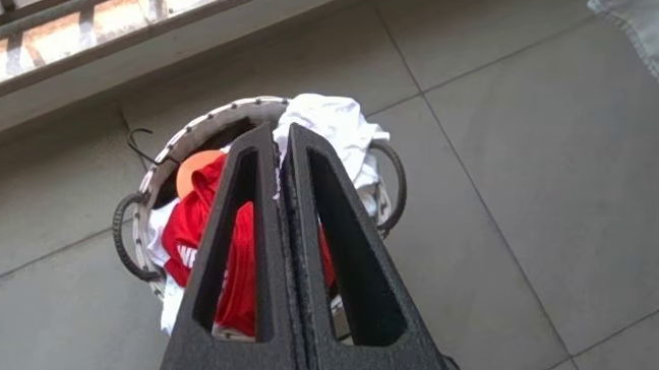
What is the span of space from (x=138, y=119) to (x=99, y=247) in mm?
284

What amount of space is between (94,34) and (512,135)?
913 millimetres

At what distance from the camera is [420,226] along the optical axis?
142.4 cm

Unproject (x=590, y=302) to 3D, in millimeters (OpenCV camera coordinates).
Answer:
(521, 239, 1456)

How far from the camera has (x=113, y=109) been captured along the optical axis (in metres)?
1.35

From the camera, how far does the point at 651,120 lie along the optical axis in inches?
62.74

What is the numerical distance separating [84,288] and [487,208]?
2.785 feet

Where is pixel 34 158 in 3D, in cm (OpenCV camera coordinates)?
(-61.3, -5.6, 129.4)

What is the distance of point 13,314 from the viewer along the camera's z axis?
3.987ft

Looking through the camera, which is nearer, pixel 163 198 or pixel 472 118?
pixel 163 198

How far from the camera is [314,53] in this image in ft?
4.85

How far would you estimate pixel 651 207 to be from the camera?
1539 millimetres

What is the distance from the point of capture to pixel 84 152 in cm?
131.8

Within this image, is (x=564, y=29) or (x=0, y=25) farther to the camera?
(x=564, y=29)

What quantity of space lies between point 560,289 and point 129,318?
0.88m

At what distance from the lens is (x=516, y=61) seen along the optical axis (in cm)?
156.8

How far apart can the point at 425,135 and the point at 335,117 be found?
1.598 ft

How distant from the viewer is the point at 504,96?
1540 mm

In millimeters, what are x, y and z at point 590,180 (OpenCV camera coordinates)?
(548, -11, 1527)

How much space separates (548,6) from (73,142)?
44.16 inches

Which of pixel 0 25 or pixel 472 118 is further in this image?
pixel 472 118
